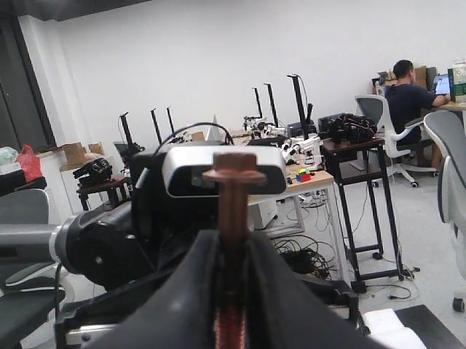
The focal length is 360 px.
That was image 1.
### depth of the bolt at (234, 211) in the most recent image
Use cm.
11 cm

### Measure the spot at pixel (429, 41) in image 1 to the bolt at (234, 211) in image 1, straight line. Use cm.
529 cm

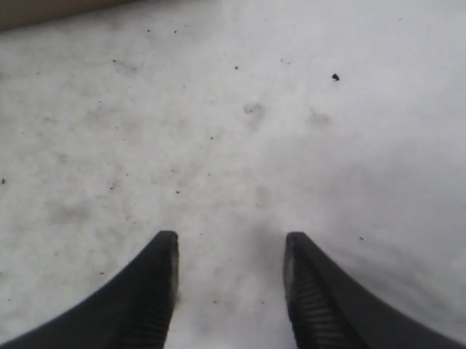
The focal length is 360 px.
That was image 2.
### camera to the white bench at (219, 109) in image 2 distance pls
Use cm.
19 cm

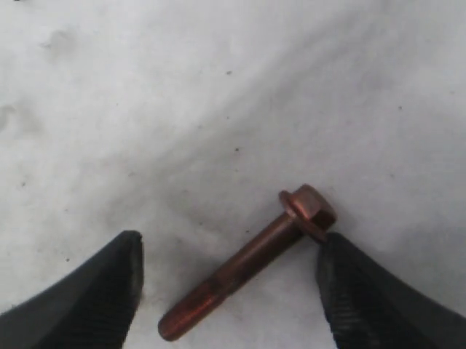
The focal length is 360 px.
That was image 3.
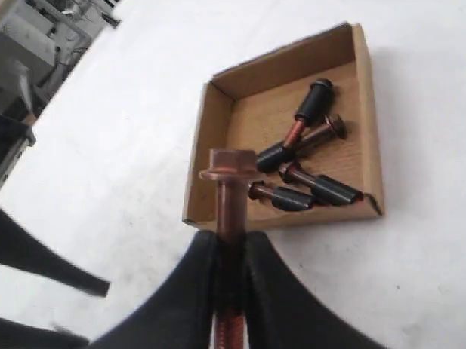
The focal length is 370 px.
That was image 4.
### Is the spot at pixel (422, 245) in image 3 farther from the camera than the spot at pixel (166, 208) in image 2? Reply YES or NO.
NO

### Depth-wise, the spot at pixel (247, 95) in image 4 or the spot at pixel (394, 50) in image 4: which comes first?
The spot at pixel (394, 50) in image 4

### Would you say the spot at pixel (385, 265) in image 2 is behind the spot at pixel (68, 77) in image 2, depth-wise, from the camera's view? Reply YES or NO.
NO

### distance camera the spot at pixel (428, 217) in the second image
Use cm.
17 cm

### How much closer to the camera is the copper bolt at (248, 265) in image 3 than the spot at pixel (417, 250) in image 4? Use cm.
12 cm

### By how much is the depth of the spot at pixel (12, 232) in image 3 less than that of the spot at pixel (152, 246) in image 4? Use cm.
24 cm

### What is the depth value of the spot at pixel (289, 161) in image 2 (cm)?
18 cm

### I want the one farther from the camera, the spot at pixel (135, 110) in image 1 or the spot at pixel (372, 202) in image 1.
The spot at pixel (135, 110) in image 1

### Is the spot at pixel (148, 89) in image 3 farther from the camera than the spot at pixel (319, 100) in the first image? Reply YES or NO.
NO

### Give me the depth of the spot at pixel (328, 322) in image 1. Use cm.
7 cm

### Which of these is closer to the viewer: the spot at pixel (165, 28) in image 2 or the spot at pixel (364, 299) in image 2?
The spot at pixel (364, 299) in image 2

